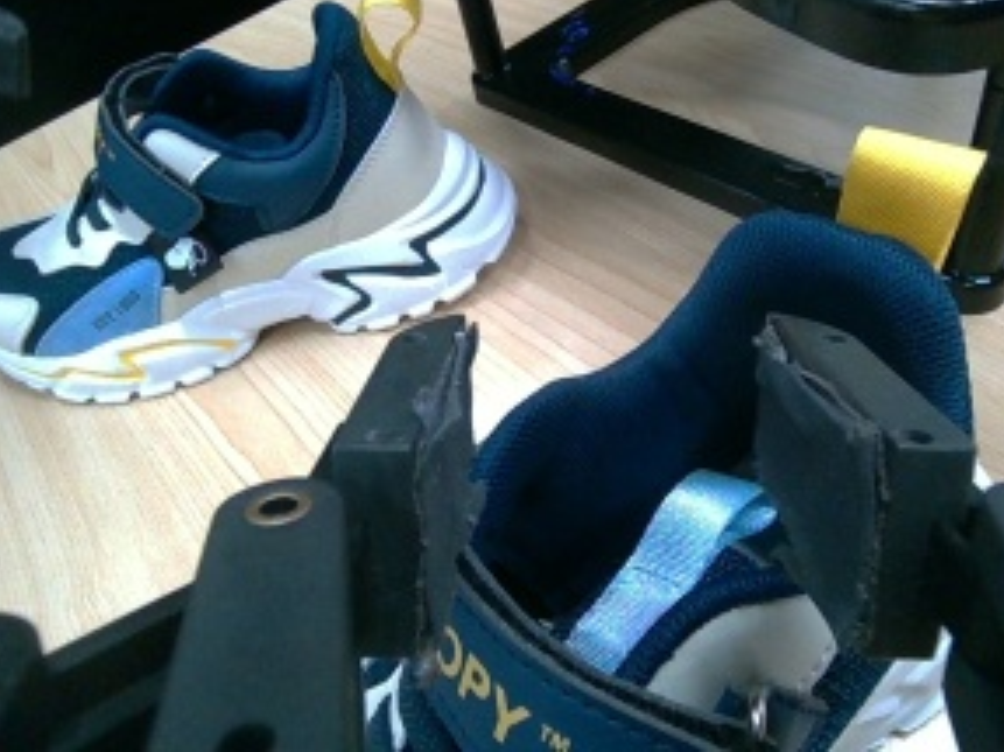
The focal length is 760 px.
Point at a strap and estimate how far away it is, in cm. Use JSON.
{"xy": [911, 173], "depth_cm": 12.5}
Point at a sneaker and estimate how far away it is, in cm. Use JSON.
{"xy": [288, 201], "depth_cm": 24.9}
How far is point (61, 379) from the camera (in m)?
0.288
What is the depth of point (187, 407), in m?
0.285
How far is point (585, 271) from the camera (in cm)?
29.1
